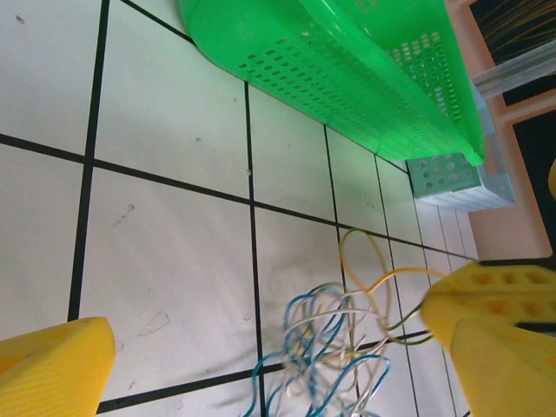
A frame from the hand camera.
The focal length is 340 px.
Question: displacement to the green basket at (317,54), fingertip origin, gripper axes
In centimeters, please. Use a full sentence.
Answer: The arm brings its fingertips to the green basket at (317,54) by translating the gripper 2.2cm right, 6.5cm up and 15.0cm forward.

